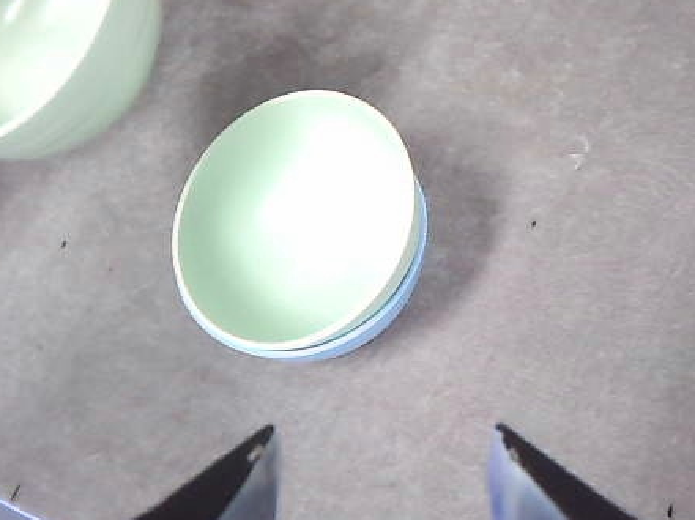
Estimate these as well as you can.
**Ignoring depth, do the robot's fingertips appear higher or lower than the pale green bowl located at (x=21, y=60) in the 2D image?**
lower

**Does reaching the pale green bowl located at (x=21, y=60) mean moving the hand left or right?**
left

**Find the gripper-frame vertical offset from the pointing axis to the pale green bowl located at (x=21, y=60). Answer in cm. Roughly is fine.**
6 cm up

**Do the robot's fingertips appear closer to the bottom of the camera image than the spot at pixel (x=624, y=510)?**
no

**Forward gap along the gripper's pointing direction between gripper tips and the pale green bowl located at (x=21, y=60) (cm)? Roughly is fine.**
approx. 33 cm

